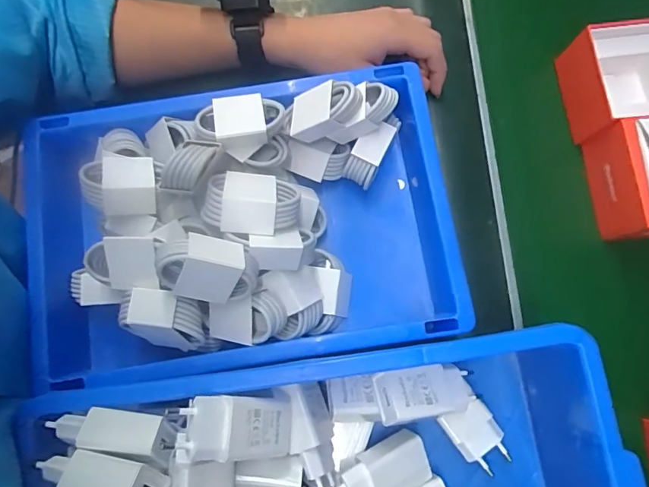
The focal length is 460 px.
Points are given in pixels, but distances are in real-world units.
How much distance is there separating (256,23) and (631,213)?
0.34 metres

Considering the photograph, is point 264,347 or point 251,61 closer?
point 264,347

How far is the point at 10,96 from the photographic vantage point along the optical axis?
1.058ft

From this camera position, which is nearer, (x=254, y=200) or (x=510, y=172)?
(x=254, y=200)

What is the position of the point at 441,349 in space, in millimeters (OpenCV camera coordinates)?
(73, 66, 289)

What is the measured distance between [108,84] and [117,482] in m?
0.31

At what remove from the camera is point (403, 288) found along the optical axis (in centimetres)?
38.1

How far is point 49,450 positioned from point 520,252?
40.9cm

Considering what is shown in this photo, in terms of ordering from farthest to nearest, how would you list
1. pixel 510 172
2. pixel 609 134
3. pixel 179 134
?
1. pixel 510 172
2. pixel 609 134
3. pixel 179 134

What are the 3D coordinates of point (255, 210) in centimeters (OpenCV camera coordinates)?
(-4.6, -2.2, 30.7)

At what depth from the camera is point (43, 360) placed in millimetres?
322

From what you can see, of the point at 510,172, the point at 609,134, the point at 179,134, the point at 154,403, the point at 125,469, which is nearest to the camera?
the point at 125,469

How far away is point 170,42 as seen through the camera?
0.39m

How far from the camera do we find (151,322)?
0.30 m

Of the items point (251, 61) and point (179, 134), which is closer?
point (179, 134)

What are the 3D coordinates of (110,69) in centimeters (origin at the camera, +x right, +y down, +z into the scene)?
(-17.9, -14.6, 38.2)

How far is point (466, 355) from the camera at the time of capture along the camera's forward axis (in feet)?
0.94

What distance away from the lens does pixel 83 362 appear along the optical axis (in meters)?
0.34

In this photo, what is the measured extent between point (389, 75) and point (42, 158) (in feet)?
0.91

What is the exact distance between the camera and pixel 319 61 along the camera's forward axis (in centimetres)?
39.0

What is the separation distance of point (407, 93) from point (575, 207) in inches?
7.69

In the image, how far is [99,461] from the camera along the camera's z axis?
25.9cm

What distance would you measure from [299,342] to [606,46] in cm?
37.0
